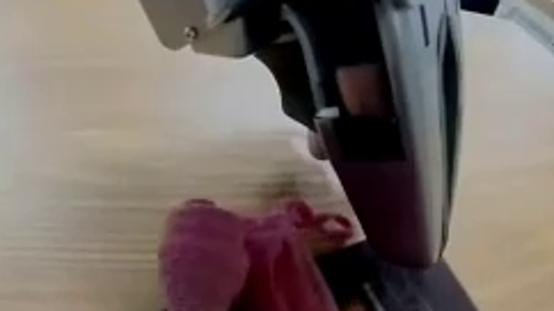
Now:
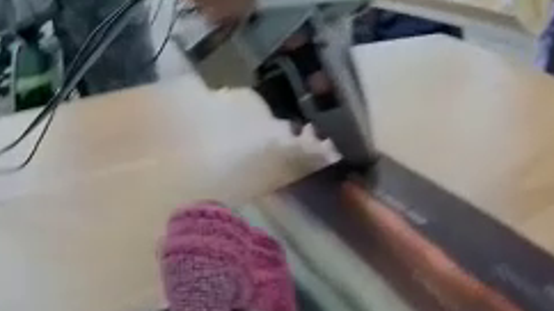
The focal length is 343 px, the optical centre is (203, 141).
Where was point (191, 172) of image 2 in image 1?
[93, 195]
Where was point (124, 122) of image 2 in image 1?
[44, 50]
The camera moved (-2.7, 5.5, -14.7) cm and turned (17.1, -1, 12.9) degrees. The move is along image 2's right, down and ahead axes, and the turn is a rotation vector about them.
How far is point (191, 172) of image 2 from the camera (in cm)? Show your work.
In image 1: (93, 195)
Lens distortion: small
Without the rotation = (93, 195) rotated by (-17.1, 1, -12.9) degrees = (116, 333)
Disparity in y = 333 - 172 = 161 px
Pixels from centre = 333 - 141 = 192 px
Depth = (focal length × move down - pixels from centre × move ahead) / disparity = (343 × 5.5 - 192 × (-14.7)) / 161 = (1886.5 - (-2822.4)) / 161 = 4708.9 / 161 = 29.2 cm
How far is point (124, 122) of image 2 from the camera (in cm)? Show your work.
In image 1: (44, 50)
Lens distortion: too large to triangulate
Depth ≈ 39.5 cm
